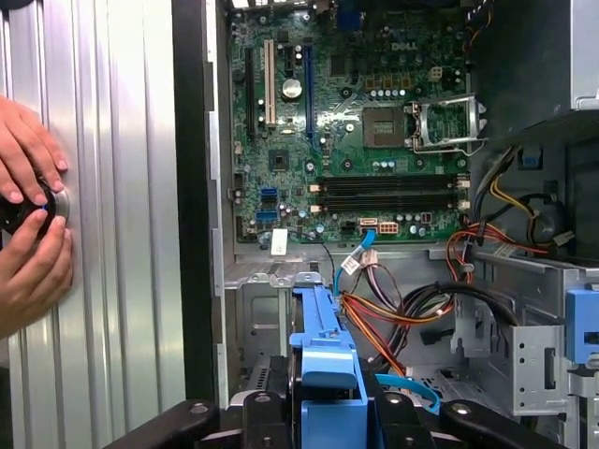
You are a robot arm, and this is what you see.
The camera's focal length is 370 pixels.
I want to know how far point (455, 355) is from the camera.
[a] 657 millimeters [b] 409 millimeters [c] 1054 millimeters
b
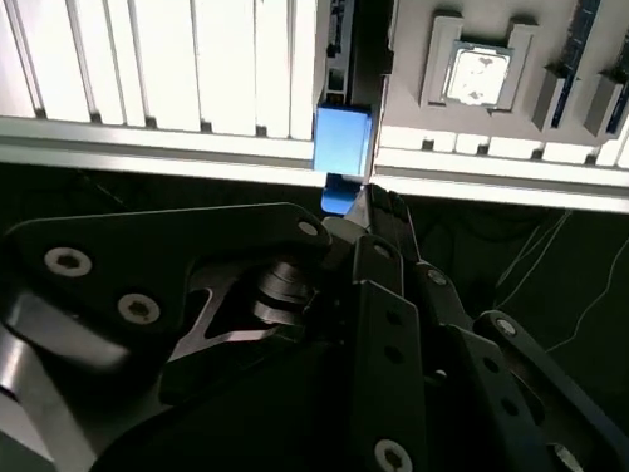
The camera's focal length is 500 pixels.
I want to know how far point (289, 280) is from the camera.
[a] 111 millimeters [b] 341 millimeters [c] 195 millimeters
a
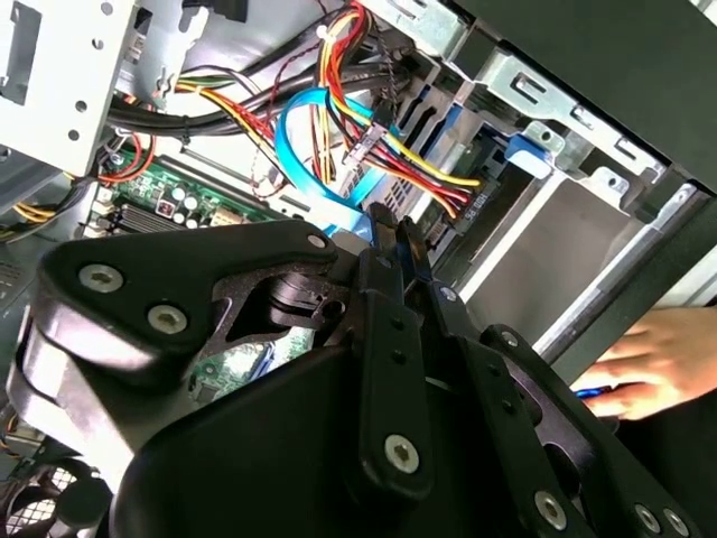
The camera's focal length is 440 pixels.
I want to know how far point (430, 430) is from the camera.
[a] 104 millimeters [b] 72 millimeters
b
